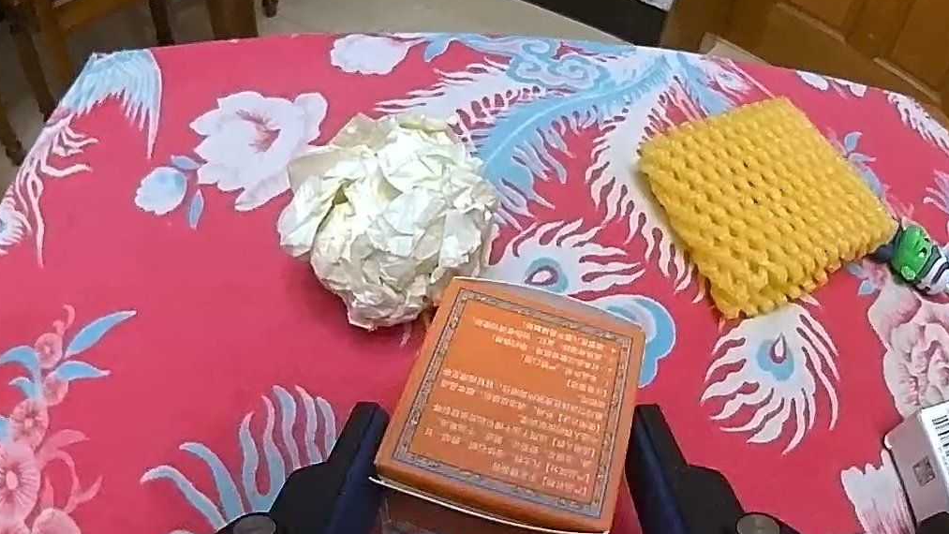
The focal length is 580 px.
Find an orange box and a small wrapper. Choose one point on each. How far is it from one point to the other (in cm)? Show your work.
Orange box: at (507, 437), depth ~ 10.2 cm
Small wrapper: at (392, 208), depth ~ 13.5 cm
Gap in the image plane ~ 5.3 cm
Depth gap = 13.5 - 10.2 = 3.3 cm
Distance = sqrt(gap in the image plane**2 + depth gap**2) = sqrt(5.3**2 + 3.3**2) = 6.2 cm
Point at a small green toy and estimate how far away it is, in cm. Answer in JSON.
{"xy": [912, 255], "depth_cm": 20.1}
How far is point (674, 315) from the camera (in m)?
0.183
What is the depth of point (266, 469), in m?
0.133
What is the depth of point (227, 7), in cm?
90.7
